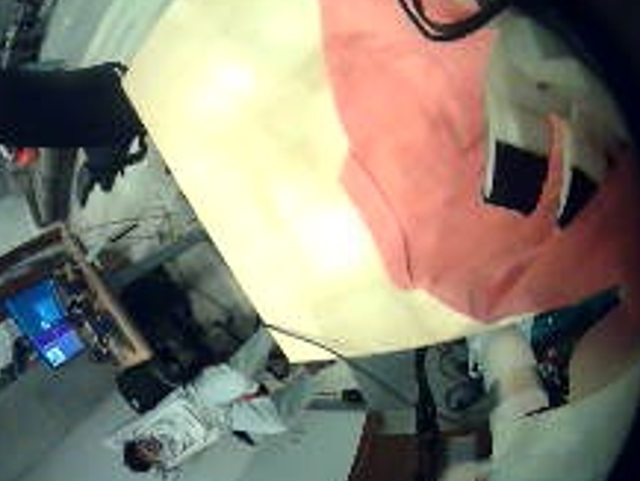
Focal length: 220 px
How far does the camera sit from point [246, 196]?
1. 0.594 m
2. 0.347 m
2
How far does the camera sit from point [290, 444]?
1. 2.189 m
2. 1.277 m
2
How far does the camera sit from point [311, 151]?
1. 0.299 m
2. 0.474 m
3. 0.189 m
1
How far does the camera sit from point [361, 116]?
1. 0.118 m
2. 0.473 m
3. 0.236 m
3
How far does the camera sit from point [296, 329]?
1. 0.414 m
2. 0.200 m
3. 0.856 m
1
